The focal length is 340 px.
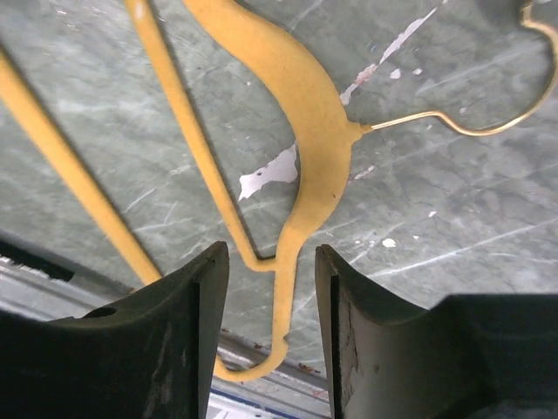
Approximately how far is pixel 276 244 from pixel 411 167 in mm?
84

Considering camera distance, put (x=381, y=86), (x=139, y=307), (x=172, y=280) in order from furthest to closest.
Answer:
(x=381, y=86)
(x=172, y=280)
(x=139, y=307)

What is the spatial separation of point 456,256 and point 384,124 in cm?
10.4

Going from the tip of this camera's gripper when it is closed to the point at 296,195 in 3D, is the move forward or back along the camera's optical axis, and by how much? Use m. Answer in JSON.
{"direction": "forward", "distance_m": 0.026}

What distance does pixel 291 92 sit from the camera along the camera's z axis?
0.459 ft

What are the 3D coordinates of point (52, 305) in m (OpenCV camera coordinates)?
(-0.158, 0.067, 0.230)

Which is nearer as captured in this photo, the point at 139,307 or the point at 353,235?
the point at 139,307

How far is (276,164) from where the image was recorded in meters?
0.16

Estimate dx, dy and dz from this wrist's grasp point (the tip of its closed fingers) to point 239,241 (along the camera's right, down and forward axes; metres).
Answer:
(-0.023, 0.002, 0.044)

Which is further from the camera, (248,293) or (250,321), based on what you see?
(250,321)

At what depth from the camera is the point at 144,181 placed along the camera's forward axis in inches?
6.62

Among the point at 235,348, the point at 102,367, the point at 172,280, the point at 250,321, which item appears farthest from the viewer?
the point at 235,348

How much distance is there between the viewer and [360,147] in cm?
15.9

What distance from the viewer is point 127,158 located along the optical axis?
0.16 m

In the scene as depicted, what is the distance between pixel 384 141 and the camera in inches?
6.19

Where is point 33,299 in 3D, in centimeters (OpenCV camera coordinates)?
(-16.7, 6.1, 22.5)

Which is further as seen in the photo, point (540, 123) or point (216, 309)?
point (540, 123)

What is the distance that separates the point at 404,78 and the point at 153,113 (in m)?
0.11

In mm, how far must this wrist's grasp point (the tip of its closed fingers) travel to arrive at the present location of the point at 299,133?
50

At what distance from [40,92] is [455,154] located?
0.607 feet

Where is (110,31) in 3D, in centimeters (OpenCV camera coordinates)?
(-6.5, -6.5, 12.7)

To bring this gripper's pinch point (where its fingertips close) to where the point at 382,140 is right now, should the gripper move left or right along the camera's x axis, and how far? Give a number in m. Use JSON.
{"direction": "right", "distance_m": 0.047}

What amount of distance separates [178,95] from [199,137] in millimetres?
20

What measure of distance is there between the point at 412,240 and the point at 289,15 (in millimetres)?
136

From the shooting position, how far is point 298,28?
12.7 cm

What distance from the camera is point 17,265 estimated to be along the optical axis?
0.20m

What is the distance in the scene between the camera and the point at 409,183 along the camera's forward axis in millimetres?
172
